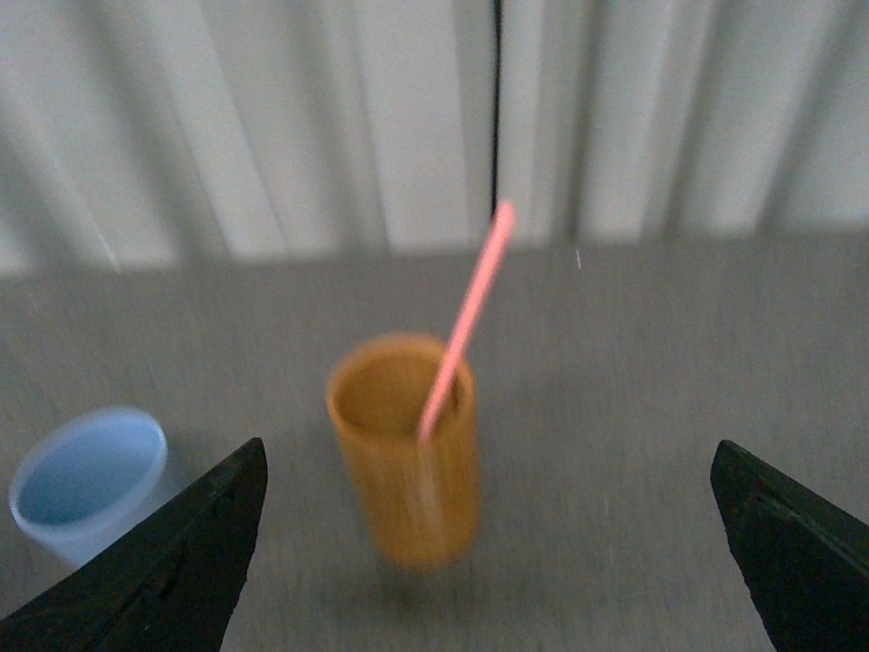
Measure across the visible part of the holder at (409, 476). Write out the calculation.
Actual size ≈ 7.1 cm
Edges: (349, 472), (475, 430)
Apparent size = √((475 - 349)² + (472 - 430)²) = 133 px
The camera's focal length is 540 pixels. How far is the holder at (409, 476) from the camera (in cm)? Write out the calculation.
Distance from the camera = focal length · actual size / apparent size = 540 · 7.1 / 133 = 28.8 cm
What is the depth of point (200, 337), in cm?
49.0
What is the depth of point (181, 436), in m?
0.41
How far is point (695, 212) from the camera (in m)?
0.58
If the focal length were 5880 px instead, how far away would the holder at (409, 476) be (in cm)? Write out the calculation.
Distance from the camera = focal length · actual size / apparent size = 5880 · 7.1 / 133 = 313.9 cm
